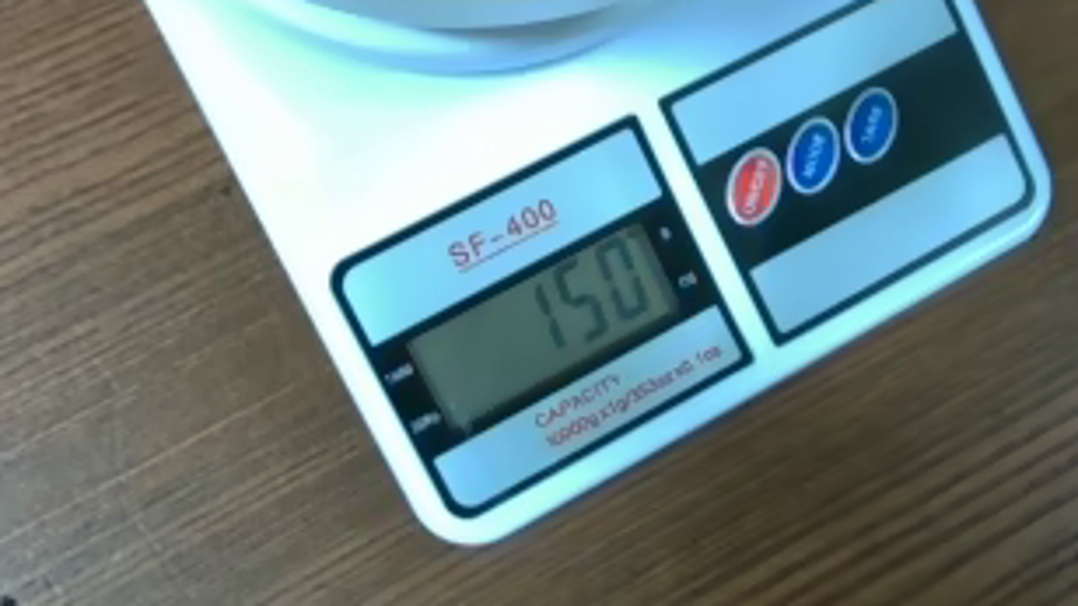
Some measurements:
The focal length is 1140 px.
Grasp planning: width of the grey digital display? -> ~2.0 cm
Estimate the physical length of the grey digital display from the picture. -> ~5.2 cm
